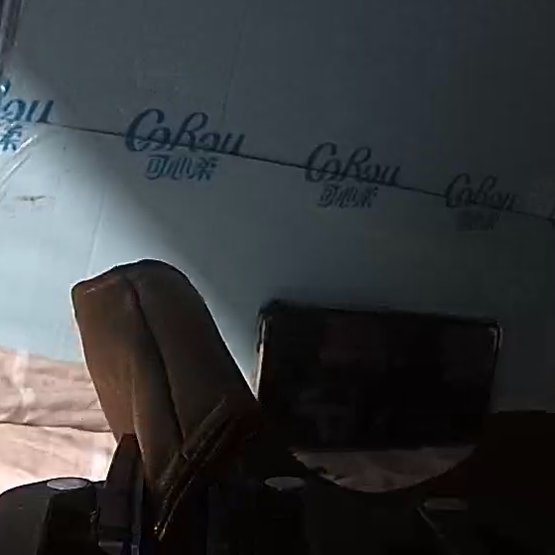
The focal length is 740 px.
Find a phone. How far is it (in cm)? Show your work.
Location: (343, 377)
Edges: (369, 449), (381, 311)
Size in the image = √((381 - 369)² + (449 - 311)²) = 139 px
True size ≈ 7.2 cm
Distance = focal length · true size / size in the image = 740 · 7.2 / 139 = 38.3 cm
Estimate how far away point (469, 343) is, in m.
0.388
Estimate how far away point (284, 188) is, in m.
0.331
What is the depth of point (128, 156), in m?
0.304
